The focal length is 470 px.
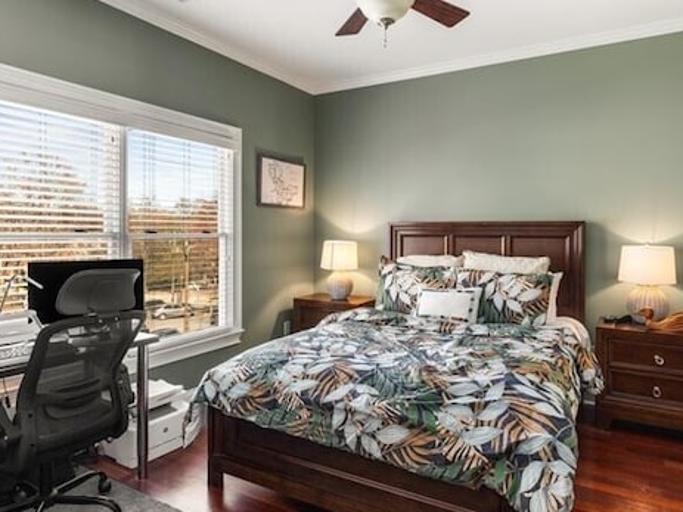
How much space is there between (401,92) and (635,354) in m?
2.91

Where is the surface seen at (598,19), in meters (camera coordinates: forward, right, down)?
(3.24, 1.83, -1.68)

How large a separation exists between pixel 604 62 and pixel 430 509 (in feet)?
11.2

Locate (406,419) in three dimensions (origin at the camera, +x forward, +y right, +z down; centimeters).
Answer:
(195, 27, 67)

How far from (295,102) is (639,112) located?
2.99m

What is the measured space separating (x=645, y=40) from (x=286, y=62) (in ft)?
9.40

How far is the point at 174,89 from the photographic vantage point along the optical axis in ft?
11.3

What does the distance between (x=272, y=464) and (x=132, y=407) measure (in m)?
1.02

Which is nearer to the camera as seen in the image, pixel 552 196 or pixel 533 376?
pixel 533 376

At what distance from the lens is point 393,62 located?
13.6 feet

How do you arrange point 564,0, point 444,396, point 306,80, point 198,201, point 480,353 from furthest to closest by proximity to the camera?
point 306,80 → point 198,201 → point 564,0 → point 480,353 → point 444,396

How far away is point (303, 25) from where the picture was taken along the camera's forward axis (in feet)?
11.2

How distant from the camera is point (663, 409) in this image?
306 cm

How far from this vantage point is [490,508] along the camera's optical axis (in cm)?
185

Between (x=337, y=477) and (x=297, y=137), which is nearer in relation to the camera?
(x=337, y=477)

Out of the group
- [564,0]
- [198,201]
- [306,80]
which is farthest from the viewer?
[306,80]

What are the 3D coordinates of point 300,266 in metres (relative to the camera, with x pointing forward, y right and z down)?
(4.80, -0.41, 0.10)

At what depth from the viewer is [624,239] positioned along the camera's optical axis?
352 cm

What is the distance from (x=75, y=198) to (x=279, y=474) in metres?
2.02

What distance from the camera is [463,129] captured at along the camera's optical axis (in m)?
4.13

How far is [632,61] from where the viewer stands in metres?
3.42

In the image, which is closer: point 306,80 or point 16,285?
point 16,285

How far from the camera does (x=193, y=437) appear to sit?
3.20m
